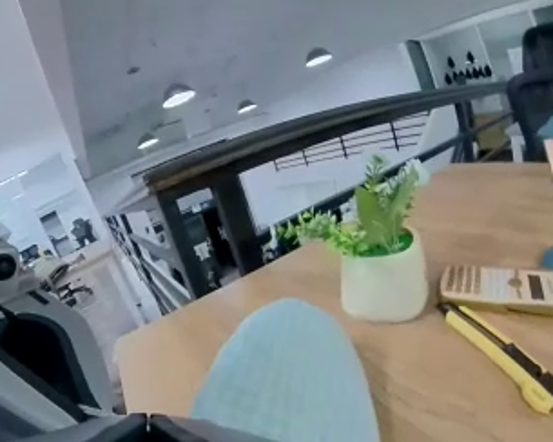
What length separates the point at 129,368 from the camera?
0.31m

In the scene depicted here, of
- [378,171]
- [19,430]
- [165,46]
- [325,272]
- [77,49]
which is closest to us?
[19,430]

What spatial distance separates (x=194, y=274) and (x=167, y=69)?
15.621ft

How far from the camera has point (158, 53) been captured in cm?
373.9

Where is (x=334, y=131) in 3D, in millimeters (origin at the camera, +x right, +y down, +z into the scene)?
(166, -246, 815)

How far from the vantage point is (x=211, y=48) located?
14.206ft

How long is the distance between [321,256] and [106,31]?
12.580 feet

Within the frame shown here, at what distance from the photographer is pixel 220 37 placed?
4.20m

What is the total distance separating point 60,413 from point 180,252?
52.5 cm

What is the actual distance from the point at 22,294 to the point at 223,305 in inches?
13.96

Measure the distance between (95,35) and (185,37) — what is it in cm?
140.8

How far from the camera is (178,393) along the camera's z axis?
25.5 cm

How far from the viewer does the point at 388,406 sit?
0.21 metres

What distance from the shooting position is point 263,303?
42.8cm

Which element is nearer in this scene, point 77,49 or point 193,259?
point 193,259

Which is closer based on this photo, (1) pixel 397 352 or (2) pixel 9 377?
(2) pixel 9 377

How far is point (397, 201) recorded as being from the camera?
33.3cm

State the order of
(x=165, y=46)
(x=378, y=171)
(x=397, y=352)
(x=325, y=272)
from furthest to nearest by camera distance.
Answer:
(x=165, y=46)
(x=325, y=272)
(x=378, y=171)
(x=397, y=352)

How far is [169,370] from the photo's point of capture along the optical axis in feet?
0.98

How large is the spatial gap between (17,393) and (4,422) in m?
0.02

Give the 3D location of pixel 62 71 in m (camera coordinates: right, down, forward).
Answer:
(-1.461, -1.265, 1.599)

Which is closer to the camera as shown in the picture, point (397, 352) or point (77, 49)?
point (397, 352)

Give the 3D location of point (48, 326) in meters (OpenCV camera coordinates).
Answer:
(-0.133, 0.061, 0.115)
